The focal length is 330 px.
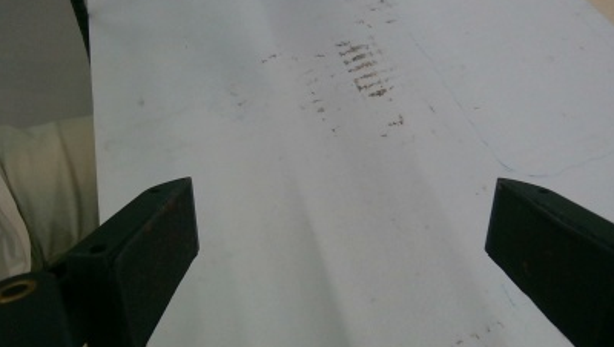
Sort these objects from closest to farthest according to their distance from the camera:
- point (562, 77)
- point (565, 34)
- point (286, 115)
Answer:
1. point (286, 115)
2. point (562, 77)
3. point (565, 34)

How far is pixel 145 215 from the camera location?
74 mm

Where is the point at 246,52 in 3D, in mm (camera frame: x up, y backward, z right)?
(114, -314, -57)

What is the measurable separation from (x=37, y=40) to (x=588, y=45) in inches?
62.66

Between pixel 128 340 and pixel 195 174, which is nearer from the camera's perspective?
pixel 128 340

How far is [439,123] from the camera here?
282 mm

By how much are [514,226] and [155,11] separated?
14.79 inches

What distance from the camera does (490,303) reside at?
0.217 metres

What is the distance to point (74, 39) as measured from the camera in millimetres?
1222

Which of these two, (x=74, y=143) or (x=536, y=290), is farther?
(x=74, y=143)

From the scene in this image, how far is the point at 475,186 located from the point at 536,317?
0.095 metres

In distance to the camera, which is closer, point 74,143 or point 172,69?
point 172,69

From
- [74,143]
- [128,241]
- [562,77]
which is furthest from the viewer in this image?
[74,143]

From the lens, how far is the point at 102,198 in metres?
0.250

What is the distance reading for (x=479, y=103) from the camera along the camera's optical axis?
291 millimetres

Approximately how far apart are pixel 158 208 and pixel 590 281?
0.093 metres

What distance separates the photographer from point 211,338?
20.8 cm

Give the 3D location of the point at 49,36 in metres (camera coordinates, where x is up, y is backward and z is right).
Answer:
(0.508, -1.229, -0.950)

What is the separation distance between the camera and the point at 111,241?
6.4 cm

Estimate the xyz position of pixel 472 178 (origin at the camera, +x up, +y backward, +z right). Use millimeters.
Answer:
(-4, -258, 129)

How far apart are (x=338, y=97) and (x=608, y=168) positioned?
0.225 metres

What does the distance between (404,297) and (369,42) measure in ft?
0.766

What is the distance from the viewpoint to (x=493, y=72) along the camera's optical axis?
0.308m
